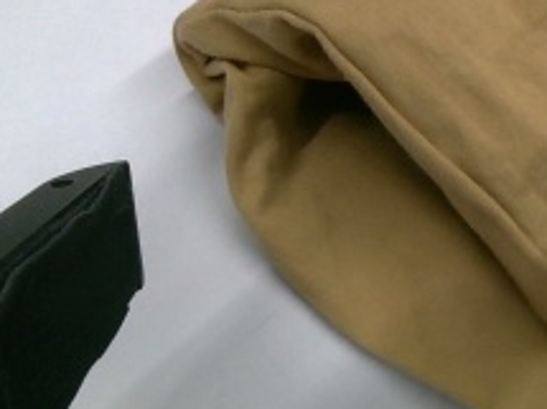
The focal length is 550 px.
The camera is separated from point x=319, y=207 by 12.6 centimeters.
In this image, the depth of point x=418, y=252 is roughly 11.9 centimeters.
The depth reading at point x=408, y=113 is 9.6 centimeters.
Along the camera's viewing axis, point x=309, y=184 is 12.9 centimeters out.
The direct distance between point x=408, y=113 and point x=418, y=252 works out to 3.6 centimeters.
